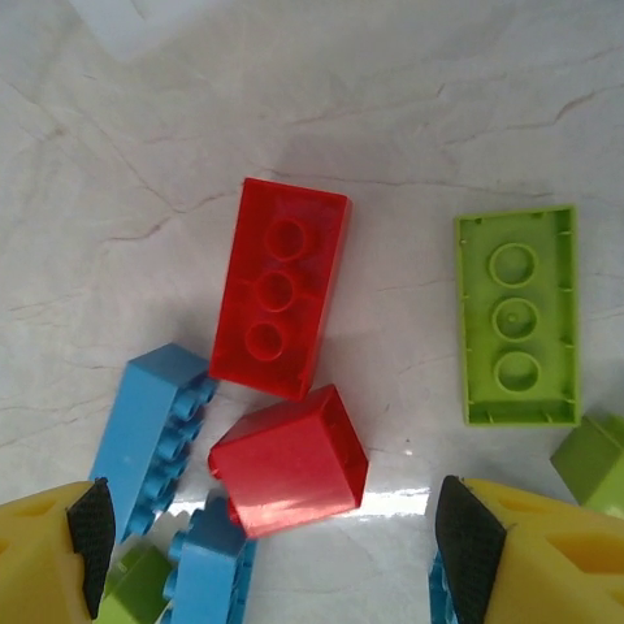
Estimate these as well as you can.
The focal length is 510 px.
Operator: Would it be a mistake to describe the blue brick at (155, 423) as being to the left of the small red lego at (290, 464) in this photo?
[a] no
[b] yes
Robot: a
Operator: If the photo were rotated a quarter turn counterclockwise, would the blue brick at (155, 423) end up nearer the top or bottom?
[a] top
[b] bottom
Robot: b
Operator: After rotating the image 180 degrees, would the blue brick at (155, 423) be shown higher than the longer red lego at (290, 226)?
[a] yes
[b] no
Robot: a
